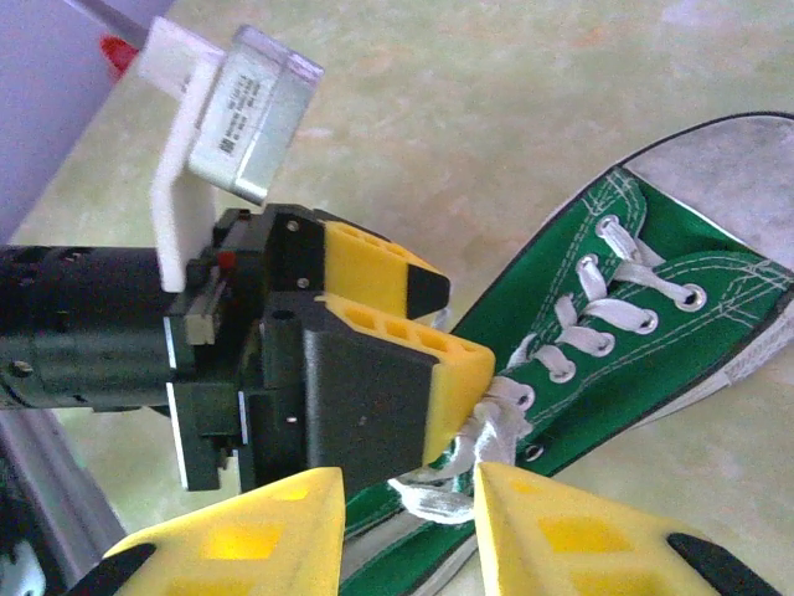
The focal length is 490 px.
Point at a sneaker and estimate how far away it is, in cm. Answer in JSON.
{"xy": [649, 294], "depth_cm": 16.3}
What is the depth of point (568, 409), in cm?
16.9
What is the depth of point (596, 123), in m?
0.238
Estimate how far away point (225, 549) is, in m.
0.071
